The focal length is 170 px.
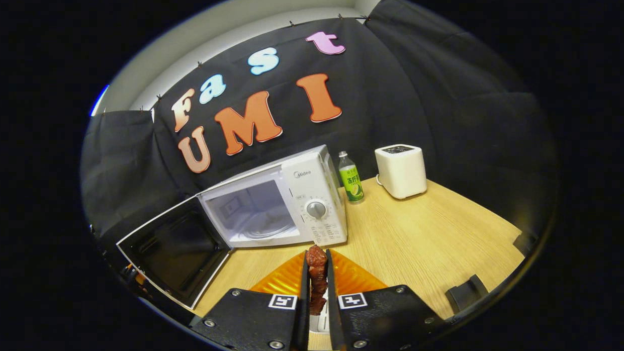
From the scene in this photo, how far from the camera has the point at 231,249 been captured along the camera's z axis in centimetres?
47.6

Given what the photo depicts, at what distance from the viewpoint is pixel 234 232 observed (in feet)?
1.71

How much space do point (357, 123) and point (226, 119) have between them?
2.387 ft

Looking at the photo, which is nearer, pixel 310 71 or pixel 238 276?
pixel 238 276

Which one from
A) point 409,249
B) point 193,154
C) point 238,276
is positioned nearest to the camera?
point 409,249

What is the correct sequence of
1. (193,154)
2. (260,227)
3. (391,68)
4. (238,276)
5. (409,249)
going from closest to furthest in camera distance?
1. (409,249)
2. (238,276)
3. (260,227)
4. (391,68)
5. (193,154)

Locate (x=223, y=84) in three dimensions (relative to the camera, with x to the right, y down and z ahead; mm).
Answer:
(-554, -642, 717)

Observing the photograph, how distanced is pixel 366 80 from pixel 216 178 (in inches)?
42.86

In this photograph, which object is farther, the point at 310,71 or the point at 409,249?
the point at 310,71

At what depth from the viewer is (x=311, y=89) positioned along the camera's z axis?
2.332 ft

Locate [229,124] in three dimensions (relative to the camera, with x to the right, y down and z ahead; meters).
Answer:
(-0.473, -0.331, 0.787)

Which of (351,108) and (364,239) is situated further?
(351,108)

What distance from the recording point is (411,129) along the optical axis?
0.70 meters

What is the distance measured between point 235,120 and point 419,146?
1032 millimetres

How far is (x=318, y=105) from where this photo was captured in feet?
2.41

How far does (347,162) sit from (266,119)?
504 millimetres

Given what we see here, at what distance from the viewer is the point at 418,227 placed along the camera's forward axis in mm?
321

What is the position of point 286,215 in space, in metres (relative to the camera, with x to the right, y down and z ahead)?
(-0.093, 0.166, 0.568)

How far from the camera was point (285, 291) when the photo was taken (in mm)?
69

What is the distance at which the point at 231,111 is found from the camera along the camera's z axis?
2.507 feet

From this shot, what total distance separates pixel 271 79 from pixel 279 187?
2.373ft

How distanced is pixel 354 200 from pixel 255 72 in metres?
0.93

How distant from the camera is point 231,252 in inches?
18.26
